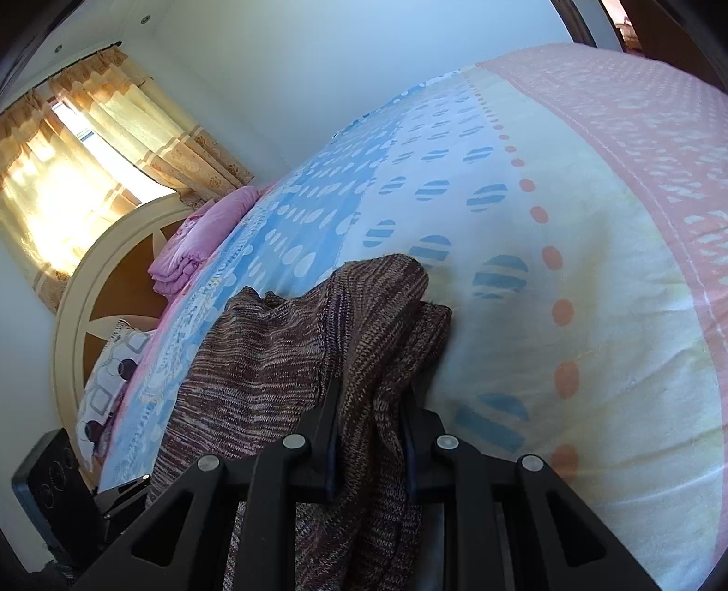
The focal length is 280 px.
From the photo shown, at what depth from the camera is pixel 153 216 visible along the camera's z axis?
3.838 ft

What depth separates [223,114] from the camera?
1.717m

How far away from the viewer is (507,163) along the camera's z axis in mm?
173

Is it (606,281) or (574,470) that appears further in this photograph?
(606,281)

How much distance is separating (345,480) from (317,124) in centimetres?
228.5

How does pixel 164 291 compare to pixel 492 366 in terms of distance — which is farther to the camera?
pixel 164 291

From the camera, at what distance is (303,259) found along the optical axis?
0.897 ft

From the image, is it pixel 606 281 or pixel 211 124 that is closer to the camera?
pixel 606 281

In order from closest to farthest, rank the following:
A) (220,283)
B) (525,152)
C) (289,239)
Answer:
1. (525,152)
2. (289,239)
3. (220,283)

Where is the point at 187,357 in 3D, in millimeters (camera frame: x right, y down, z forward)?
(-274, 92, 371)

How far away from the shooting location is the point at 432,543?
65 mm

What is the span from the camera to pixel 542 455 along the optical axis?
65 mm

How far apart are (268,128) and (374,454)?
248.3 cm

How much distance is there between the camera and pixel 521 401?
0.266ft

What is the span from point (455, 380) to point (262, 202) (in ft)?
3.360

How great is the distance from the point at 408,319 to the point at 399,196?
0.509 ft

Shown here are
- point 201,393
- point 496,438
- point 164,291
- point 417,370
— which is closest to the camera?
point 496,438

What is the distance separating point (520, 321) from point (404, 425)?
61mm

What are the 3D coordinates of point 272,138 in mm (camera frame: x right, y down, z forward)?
(-762, -1320, 2017)

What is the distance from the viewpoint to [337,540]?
6.0cm

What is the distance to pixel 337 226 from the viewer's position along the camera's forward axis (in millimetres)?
273

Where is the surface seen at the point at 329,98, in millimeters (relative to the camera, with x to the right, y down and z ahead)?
(-248, -1436, 1677)

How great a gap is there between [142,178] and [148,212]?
0.215 metres
